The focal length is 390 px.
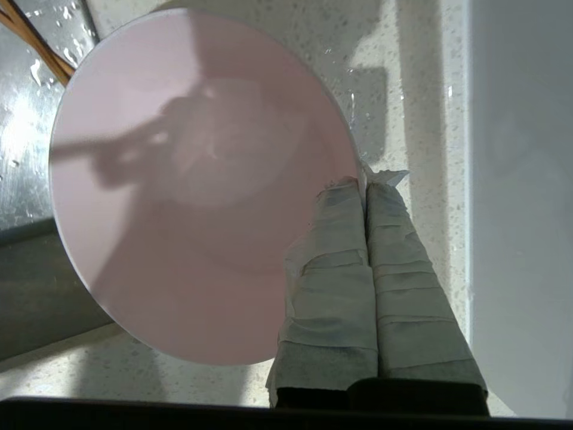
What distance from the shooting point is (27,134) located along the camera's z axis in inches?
14.64

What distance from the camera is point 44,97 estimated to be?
1.210 feet

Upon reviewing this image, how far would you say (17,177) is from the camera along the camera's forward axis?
1.239 ft

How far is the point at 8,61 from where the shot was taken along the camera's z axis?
35.9cm

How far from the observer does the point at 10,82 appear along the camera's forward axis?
14.27 inches

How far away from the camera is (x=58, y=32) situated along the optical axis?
35.5 cm

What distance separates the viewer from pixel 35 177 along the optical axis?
38.0 cm
